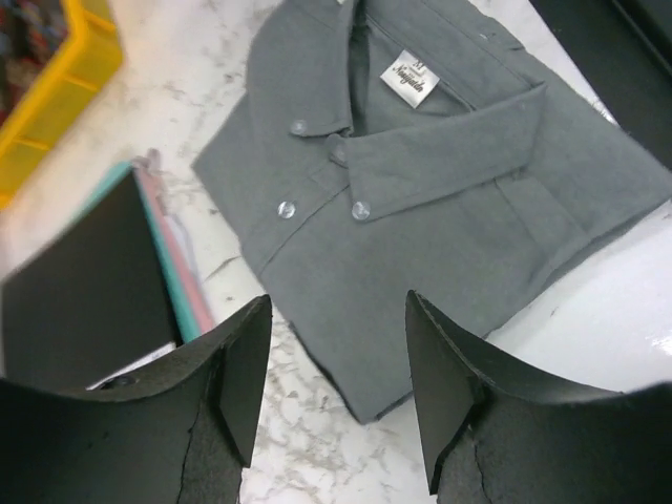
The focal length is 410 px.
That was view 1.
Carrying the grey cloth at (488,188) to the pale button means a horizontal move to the left in the frame.
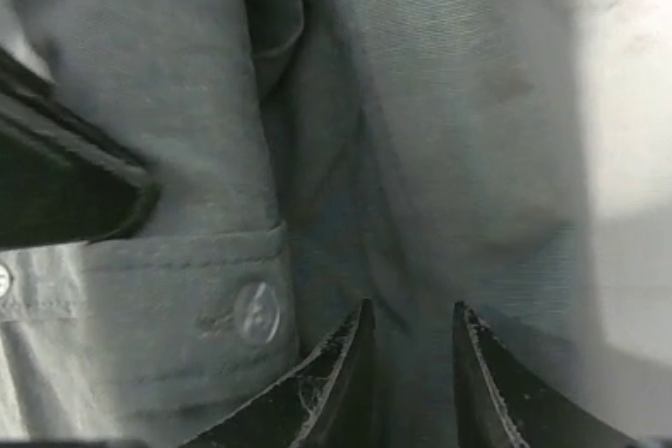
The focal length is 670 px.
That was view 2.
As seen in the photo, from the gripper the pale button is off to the left.
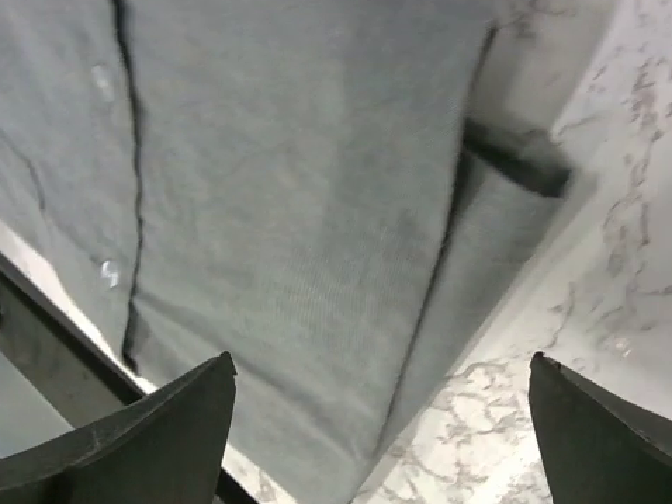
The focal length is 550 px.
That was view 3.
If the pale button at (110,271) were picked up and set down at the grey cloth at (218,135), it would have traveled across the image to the right.
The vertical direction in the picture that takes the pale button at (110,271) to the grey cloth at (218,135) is up.
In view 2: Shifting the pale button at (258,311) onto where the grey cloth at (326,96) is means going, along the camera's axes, 1cm to the right, 5cm up and 4cm forward.
